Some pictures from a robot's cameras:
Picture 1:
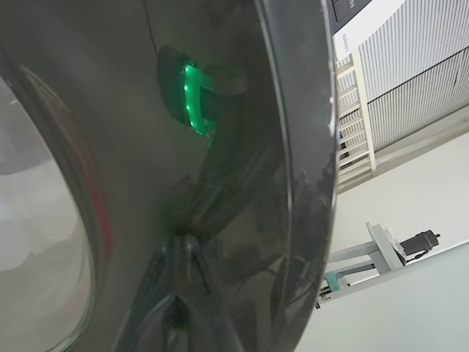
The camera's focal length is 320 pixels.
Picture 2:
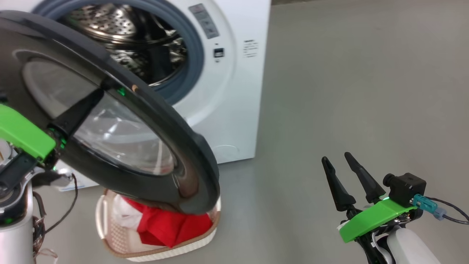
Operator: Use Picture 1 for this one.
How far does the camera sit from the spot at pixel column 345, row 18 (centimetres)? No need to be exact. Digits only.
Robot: 31
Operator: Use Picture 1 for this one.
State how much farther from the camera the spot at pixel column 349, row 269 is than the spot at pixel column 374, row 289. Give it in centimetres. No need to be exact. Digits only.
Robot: 24
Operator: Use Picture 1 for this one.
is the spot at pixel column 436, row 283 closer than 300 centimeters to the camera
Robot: Yes
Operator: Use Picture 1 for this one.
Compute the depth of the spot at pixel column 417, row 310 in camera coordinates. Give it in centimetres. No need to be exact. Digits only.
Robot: 118
